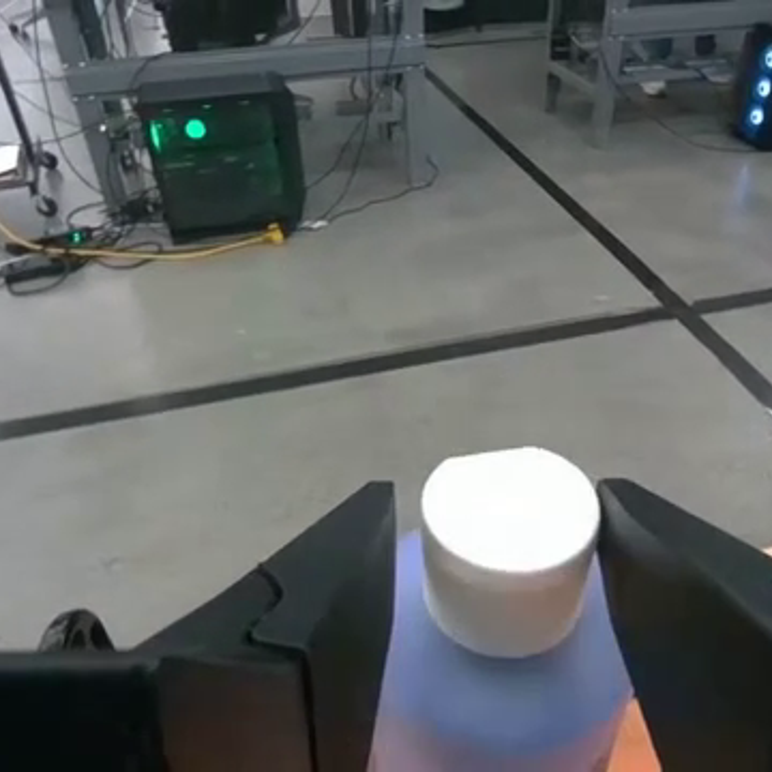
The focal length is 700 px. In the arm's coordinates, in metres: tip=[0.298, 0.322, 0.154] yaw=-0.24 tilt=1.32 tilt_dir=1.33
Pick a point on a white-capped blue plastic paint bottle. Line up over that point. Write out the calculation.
White-capped blue plastic paint bottle: at (507, 590)
Going straight down, the gripper lands at: (505, 513)
Gap right in the picture ≈ -0.002 m
Gap up in the picture ≈ -0.018 m
Picture right, in the arm's axes = (cos(yaw), sin(yaw)) = (cos(-0.24), sin(-0.24)) = (0.971, -0.238)
Picture up, in the arm's axes = (-sin(yaw), cos(yaw)) = (0.238, 0.971)
Move = gap right × picture right + gap up × picture up = -0.002 × (0.971, -0.238) + (-0.018) × (0.238, 0.971) = (-0.006, -0.017) m
Goal = tip + move = (0.298, 0.322) + (-0.006, -0.017) = (0.292, 0.305) m
Length of the move = √((-0.006)² + (-0.017)²) = 0.018 m
Lined up before moving (within 0.02 m)? 0.018 < 0.02, so yes
